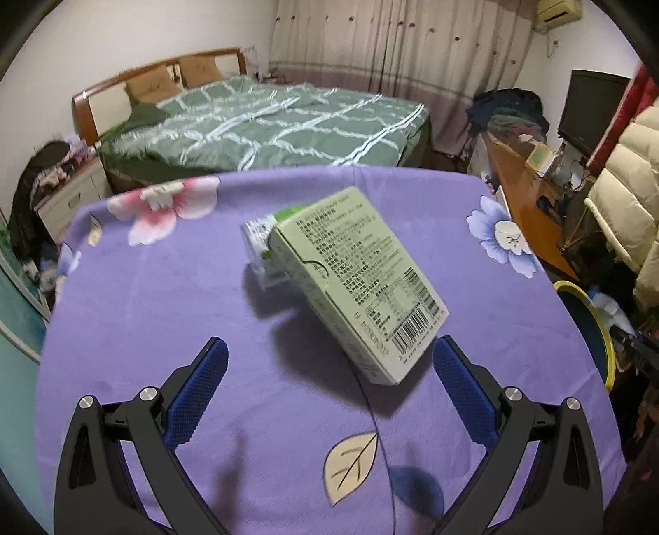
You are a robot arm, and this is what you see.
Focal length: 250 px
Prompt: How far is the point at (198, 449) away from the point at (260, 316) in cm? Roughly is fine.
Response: roughly 11 cm

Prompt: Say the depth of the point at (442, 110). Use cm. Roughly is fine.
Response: The point at (442, 110) sits about 207 cm away.

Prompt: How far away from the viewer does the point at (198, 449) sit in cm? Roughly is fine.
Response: Approximately 11 cm.

